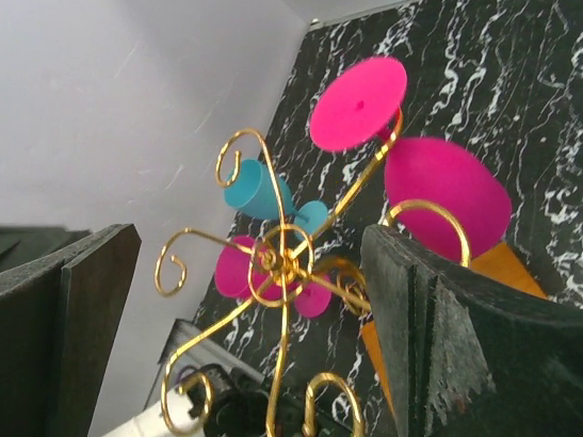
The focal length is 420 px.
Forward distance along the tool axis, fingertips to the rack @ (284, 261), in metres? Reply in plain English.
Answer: To be level with the rack @ (284, 261), the gripper must still advance 0.058 metres.
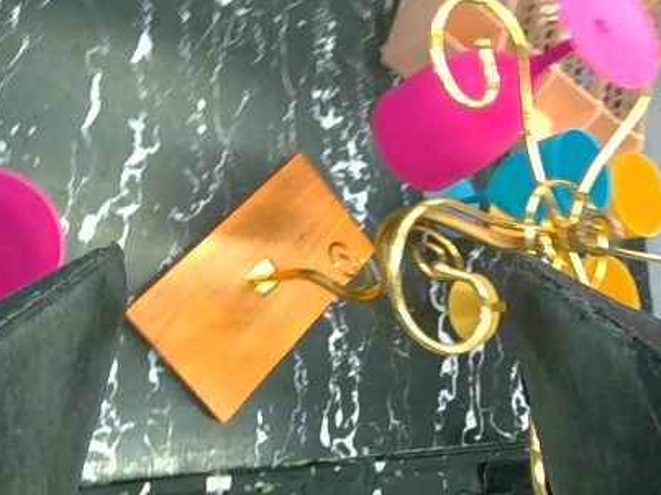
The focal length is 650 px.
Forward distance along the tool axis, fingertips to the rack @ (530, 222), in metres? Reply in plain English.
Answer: To be level with the rack @ (530, 222), the gripper must still advance 0.096 metres.
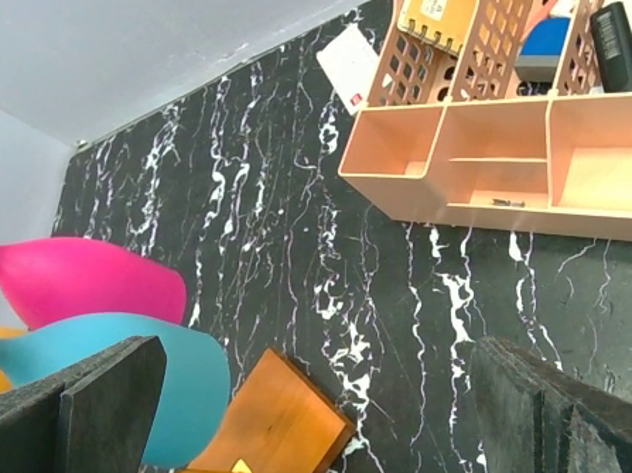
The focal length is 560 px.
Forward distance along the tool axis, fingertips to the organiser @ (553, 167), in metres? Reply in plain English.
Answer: To be level with the organiser @ (553, 167), the gripper must still advance 0.226 metres.
